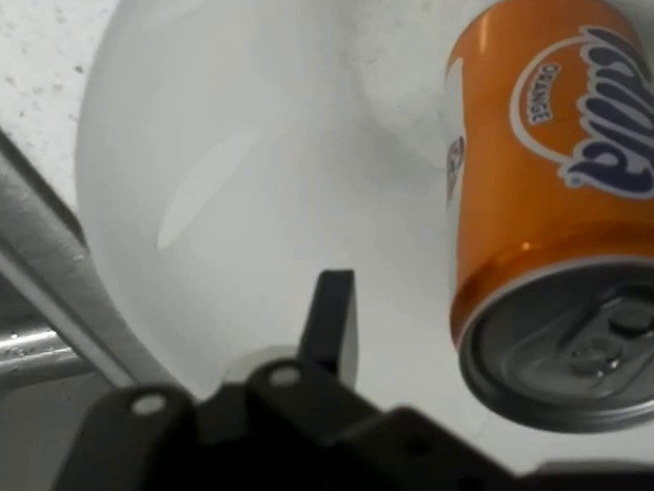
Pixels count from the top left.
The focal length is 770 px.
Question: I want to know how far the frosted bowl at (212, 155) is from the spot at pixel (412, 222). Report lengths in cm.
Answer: 8.1 cm

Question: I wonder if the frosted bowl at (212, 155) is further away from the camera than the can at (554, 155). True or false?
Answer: true

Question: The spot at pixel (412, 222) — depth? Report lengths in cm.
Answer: 25.9 cm

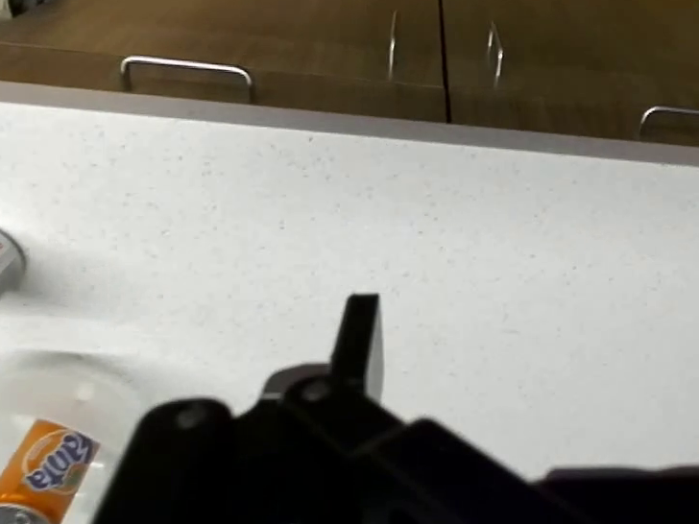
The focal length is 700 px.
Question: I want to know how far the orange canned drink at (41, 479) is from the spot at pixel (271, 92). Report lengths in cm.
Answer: 35.5 cm

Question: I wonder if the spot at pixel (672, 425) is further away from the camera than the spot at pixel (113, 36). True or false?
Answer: false

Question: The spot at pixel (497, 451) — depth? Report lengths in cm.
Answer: 64.1 cm

